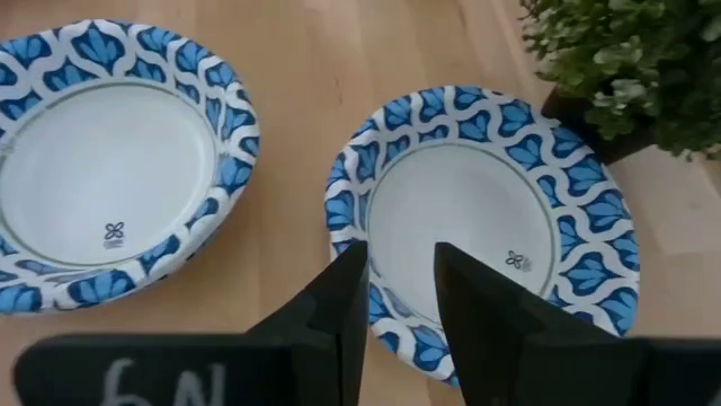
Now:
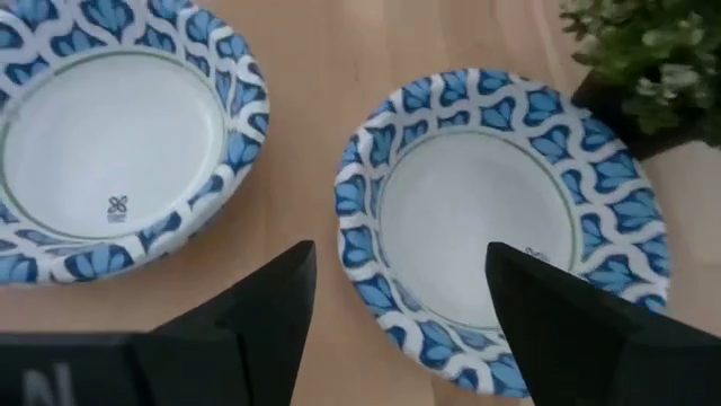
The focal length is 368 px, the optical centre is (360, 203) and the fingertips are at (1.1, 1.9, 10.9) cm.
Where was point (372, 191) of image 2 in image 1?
[360, 205]
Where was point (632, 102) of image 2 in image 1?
[592, 112]
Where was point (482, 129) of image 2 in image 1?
[461, 141]
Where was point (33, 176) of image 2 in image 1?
[29, 207]
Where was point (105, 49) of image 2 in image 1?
[97, 81]
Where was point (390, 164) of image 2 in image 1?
[376, 178]
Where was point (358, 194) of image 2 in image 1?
[347, 209]
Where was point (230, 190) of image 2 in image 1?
[225, 211]
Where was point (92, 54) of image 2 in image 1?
[85, 87]
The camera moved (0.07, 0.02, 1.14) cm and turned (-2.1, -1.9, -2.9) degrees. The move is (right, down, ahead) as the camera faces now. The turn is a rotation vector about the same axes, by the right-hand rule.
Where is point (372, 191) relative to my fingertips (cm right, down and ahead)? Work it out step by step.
In image 1: (360, 205)
Lens distortion: small
With the camera's turn undone = (360, 205) rotated by (2.1, 1.9, 2.9) degrees = (372, 192)
Shift in y = 192 - 191 = 1 px, too small to triangulate
Estimated depth ≈ 21.9 cm
Right of the camera = (x - centre x) × depth / focal length = (372 - 360) × 21.9 / 368 = 0.7 cm
Down from the camera = (y - centre y) × depth / focal length = (191 - 203) × 21.9 / 368 = -0.7 cm
From the fingertips = (right, down, depth) - fingertips = (0.7, -0.7, 21.9) - (1.1, 1.9, 10.9) = (-0.4, -2.6, 11.0) cm
Would closing now pinch that exact spot? no
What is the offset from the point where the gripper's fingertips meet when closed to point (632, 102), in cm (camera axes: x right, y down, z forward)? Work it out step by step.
In image 1: (592, 112)
Lens distortion: small, but the point shifts too little to triangulate reliably
Estimated depth ≈ 16.1 cm
Right of the camera ≈ 12.1 cm
Down from the camera ≈ -4.5 cm
From the fingertips = (right, down, depth) - fingertips = (12.1, -4.5, 16.1) - (1.1, 1.9, 10.9) = (11.0, -6.4, 5.2) cm
Would closing now pinch that exact spot? no
